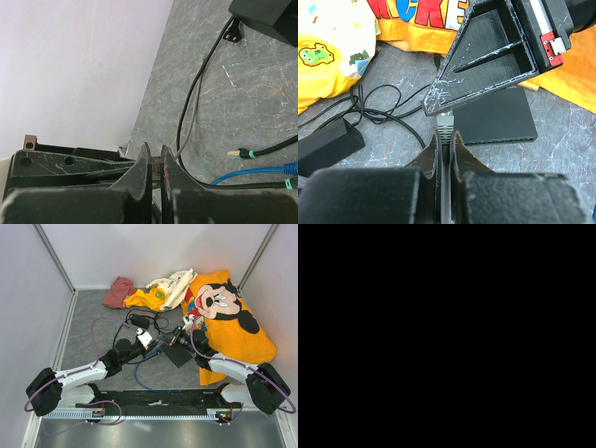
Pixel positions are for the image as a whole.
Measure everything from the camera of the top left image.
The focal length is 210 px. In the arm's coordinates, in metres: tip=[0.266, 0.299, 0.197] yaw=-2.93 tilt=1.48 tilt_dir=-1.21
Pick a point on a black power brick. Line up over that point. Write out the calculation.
Black power brick: pixel (271, 13)
Spot straight below the gripper: (286, 179)
Gap right in the image ≈ 0.068 m (measured parallel to the ground, though from here the point appears left of the landing spot)
Gap up in the image ≈ 0.172 m
Image right, in the arm's axes = (cos(yaw), sin(yaw)) = (cos(-2.93), sin(-2.93)) = (-0.978, -0.210)
Image up, in the arm's axes = (-sin(yaw), cos(yaw)) = (0.210, -0.978)
Move = gap right × image right + gap up × image up = 0.068 × (-0.978, -0.210) + 0.172 × (0.210, -0.978) = (-0.030, -0.182) m
New position = tip + move = (0.266, 0.299) + (-0.030, -0.182) = (0.236, 0.117) m
Distance to move = √((-0.030)² + (-0.182)²) = 0.184 m
Lined up before moving (within 0.02 m)? 0.184 ≥ 0.02, so no
